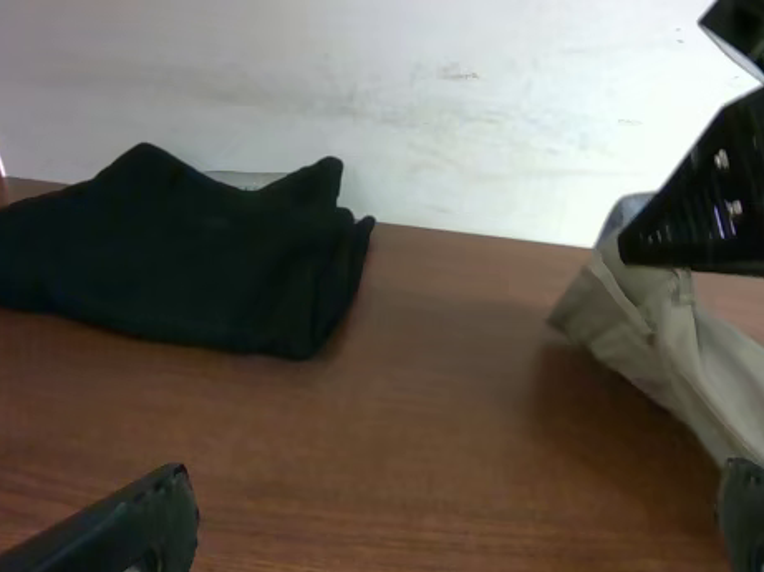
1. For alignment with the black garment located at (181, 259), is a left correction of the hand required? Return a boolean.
true
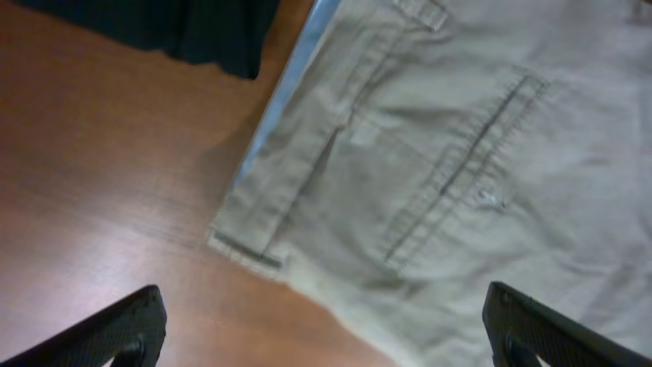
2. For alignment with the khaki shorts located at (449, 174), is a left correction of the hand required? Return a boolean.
false
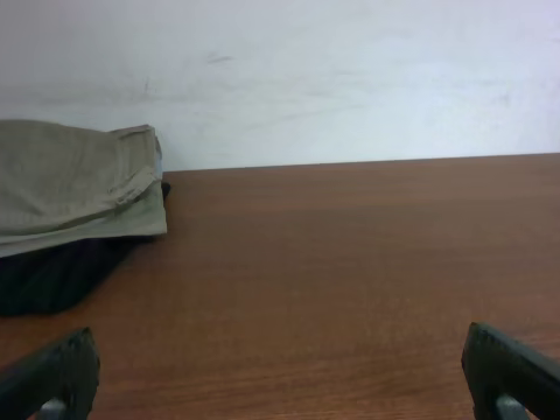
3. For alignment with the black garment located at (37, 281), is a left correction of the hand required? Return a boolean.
true
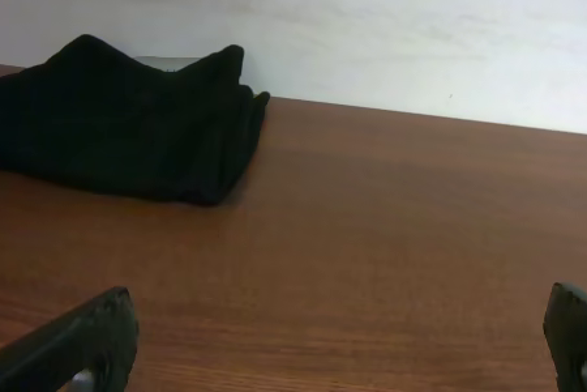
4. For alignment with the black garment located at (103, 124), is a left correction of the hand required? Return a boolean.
true
